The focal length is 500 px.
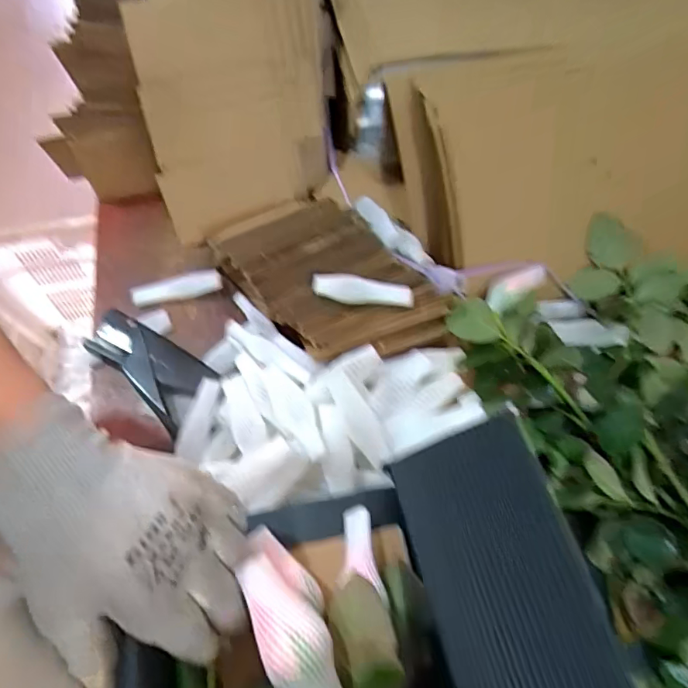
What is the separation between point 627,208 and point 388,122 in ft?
3.17

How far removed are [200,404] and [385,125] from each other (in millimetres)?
363

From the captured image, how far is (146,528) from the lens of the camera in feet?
0.76

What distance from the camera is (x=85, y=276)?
4.301 feet

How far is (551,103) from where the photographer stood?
103.7cm

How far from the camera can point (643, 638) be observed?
36.6 centimetres

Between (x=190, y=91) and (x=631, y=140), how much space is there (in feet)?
3.29

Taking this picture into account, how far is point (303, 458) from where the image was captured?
1.341 ft

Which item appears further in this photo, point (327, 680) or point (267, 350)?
point (267, 350)

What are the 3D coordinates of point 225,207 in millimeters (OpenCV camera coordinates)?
(-152, -175, 633)

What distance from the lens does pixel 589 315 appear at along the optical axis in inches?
20.97

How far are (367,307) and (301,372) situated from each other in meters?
0.09

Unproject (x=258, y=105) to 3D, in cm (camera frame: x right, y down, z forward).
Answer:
(-9.4, -26.2, 54.6)

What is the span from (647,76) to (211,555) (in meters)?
1.16

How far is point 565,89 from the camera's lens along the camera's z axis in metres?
1.01

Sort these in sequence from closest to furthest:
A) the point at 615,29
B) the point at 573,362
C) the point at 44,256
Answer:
the point at 573,362 < the point at 615,29 < the point at 44,256

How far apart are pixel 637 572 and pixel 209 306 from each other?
1.535 ft

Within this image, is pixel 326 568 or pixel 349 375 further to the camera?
pixel 349 375

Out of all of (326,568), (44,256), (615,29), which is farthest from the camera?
(44,256)

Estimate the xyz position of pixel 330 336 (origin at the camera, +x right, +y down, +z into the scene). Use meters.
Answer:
(-0.013, -0.007, 0.460)

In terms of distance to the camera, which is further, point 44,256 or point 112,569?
point 44,256

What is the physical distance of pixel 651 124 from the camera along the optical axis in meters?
1.06

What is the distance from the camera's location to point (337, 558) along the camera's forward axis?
1.090 feet
